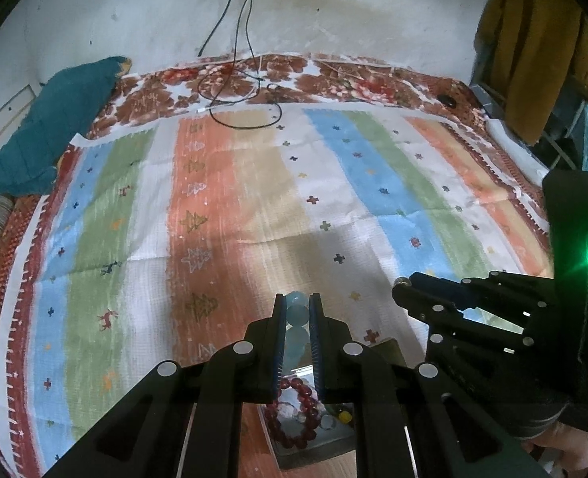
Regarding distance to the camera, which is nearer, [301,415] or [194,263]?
[301,415]

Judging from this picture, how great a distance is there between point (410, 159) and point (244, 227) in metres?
0.420

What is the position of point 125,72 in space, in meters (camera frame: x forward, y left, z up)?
(0.591, 0.629, 0.620)

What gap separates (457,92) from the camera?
30.68 inches

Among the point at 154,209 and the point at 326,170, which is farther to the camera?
the point at 326,170

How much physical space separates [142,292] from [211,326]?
0.345ft

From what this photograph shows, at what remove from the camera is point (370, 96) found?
707mm

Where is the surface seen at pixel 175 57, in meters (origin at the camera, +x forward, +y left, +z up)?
(0.638, 0.434, 0.666)

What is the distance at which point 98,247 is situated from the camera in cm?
29.4

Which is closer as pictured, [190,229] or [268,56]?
[190,229]

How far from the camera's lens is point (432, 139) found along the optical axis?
603mm

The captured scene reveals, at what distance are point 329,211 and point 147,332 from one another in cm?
30.8

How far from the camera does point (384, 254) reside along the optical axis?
1.109 ft

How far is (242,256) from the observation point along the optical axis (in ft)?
1.046

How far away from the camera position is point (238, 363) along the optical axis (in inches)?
2.80

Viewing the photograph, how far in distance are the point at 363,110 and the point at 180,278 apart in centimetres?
65.5

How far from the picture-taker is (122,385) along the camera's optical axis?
192 mm

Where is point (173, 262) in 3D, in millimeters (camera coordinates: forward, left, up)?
(297, 160, -31)

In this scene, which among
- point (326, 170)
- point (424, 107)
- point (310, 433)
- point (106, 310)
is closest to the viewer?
point (310, 433)

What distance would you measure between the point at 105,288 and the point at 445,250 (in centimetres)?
52.4

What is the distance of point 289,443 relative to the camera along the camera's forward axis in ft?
0.614

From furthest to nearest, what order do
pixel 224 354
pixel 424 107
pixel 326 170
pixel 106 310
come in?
pixel 424 107 > pixel 326 170 > pixel 106 310 > pixel 224 354

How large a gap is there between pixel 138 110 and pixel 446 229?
827 mm
